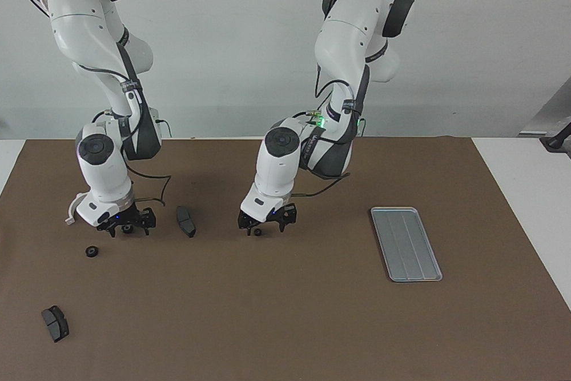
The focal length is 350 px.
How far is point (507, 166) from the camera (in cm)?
119.9
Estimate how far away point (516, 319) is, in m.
0.889
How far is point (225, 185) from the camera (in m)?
1.121
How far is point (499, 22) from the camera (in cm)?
159.4
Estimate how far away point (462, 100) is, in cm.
194.2
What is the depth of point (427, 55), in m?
1.714
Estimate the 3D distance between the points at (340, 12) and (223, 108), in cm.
123.7
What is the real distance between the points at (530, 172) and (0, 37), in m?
2.162
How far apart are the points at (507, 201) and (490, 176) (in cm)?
10.3
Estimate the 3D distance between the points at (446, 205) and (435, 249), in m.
0.177
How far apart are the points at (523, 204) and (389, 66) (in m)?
0.607
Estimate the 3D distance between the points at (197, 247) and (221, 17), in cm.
107.9
